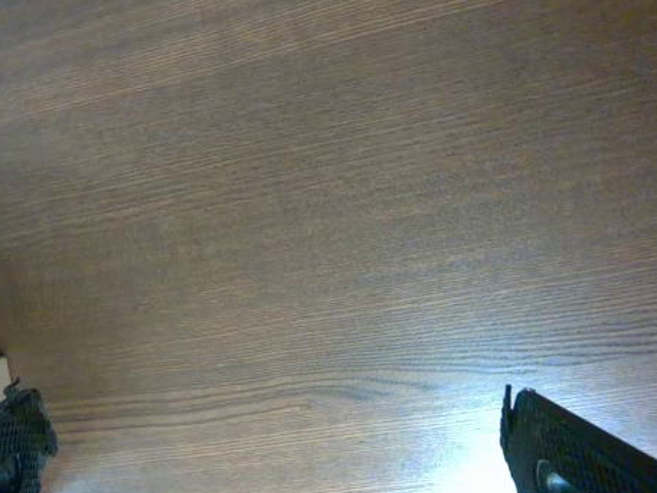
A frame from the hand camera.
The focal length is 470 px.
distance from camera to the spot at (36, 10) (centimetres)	35.7
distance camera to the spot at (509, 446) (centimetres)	9.8
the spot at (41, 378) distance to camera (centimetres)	37.0
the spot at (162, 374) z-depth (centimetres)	36.9
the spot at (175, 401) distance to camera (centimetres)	37.0
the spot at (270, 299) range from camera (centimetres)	36.6
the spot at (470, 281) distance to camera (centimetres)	36.5
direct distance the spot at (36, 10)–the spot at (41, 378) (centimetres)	30.6
